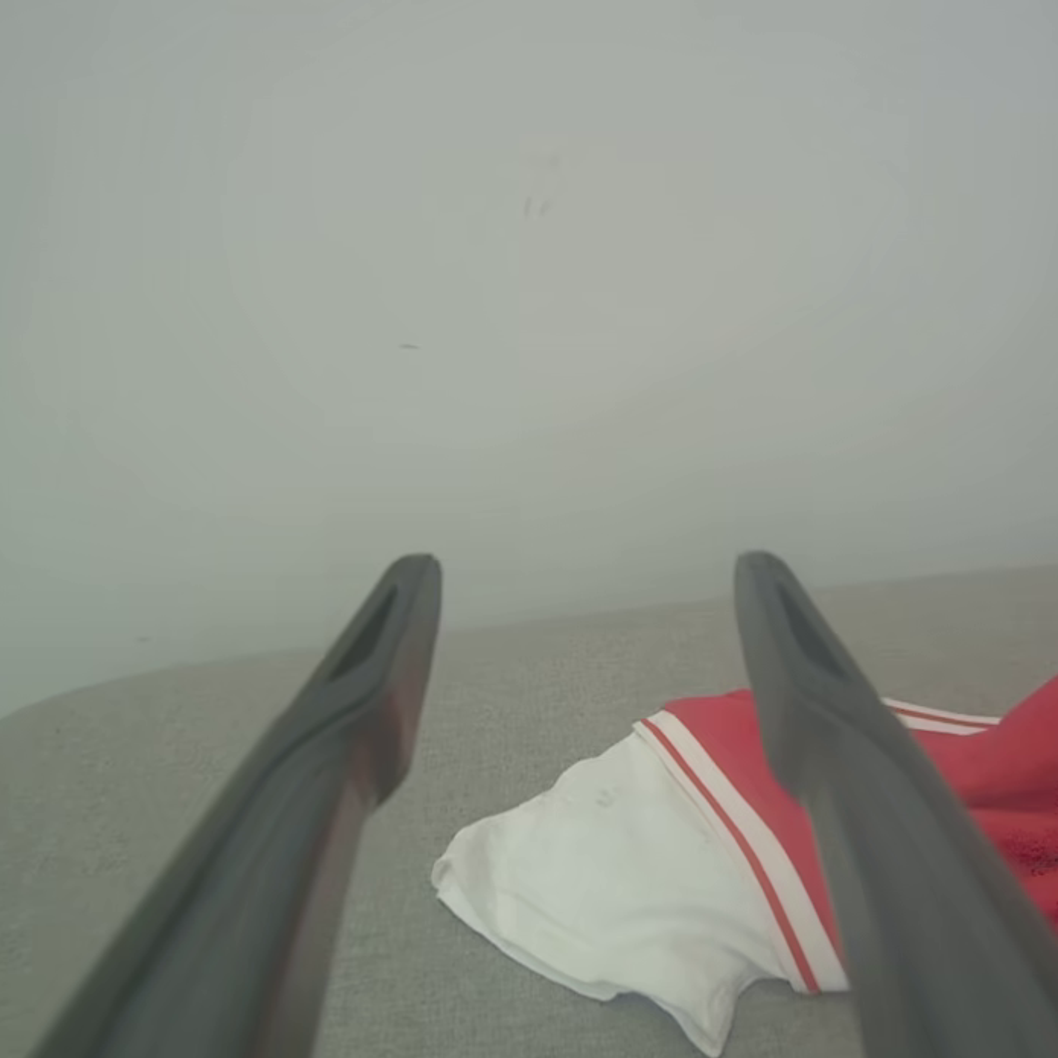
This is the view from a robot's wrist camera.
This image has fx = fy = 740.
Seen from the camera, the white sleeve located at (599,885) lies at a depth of 0.278m.
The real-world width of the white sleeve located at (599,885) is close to 0.082m.
